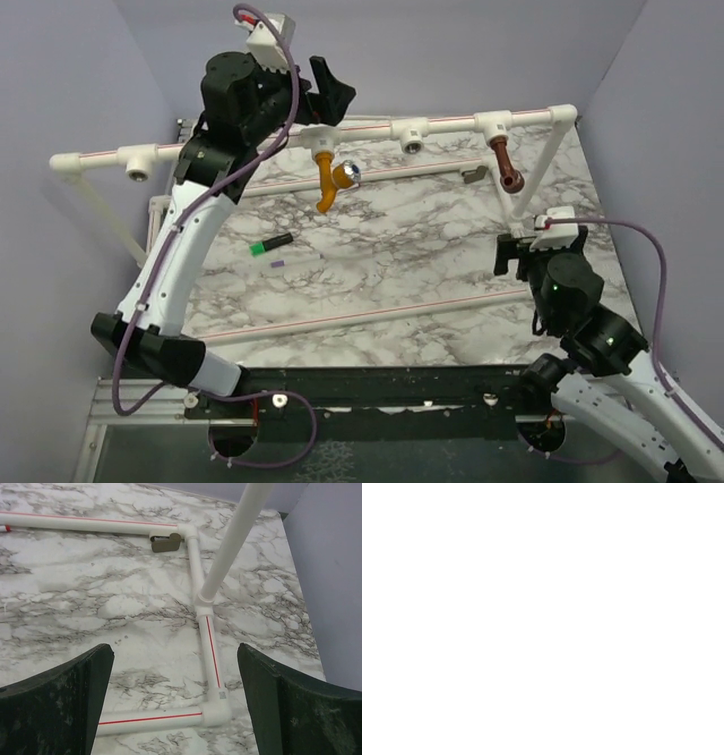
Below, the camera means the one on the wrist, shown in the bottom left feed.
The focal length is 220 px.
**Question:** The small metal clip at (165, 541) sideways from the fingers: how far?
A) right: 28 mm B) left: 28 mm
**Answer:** B

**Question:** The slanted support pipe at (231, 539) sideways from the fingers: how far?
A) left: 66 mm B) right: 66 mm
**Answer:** B

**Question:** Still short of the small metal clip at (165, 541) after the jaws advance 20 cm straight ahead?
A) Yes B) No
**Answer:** A

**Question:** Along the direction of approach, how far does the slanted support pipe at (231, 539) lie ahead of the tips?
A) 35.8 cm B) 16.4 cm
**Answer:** B

